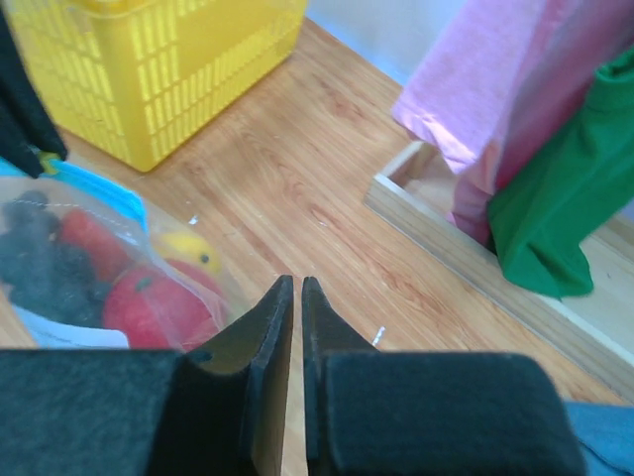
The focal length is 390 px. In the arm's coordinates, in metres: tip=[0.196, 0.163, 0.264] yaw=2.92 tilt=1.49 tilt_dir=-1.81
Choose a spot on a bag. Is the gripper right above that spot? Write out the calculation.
Bag: pixel (102, 272)
Spot straight below the gripper: (248, 415)
Error right in the picture ≈ -0.111 m
Error up in the picture ≈ 0.056 m
Picture right, in the arm's axes = (cos(yaw), sin(yaw)) = (cos(2.92), sin(2.92)) = (-0.976, 0.220)
Picture up, in the arm's axes = (-sin(yaw), cos(yaw)) = (-0.220, -0.976)
Move = error right × picture right + error up × picture up = -0.111 × (-0.976, 0.220) + 0.056 × (-0.220, -0.976) = (0.096, -0.079) m
Goal = tip + move = (0.196, 0.163) + (0.096, -0.079) = (0.292, 0.084) m
Length of the move = √(0.096² + (-0.079)²) = 0.124 m
Lined up (within 0.02 m)? 0.124 ≥ 0.02, so no
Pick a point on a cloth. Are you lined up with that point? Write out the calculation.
Cloth: pixel (578, 180)
Spot straight below the gripper: (248, 415)
Error right in the picture ≈ 0.229 m
Error up in the picture ≈ 0.140 m
Picture right, in the arm's axes = (cos(yaw), sin(yaw)) = (cos(2.92), sin(2.92)) = (-0.976, 0.220)
Picture up, in the arm's axes = (-sin(yaw), cos(yaw)) = (-0.220, -0.976)
Move = error right × picture right + error up × picture up = 0.229 × (-0.976, 0.220) + 0.140 × (-0.220, -0.976) = (-0.254, -0.086) m
Goal = tip + move = (0.196, 0.163) + (-0.254, -0.086) = (-0.058, 0.077) m
Length of the move = √((-0.254)² + (-0.086)²) = 0.268 m
Lined up (within 0.02 m)? 0.268 ≥ 0.02, so no
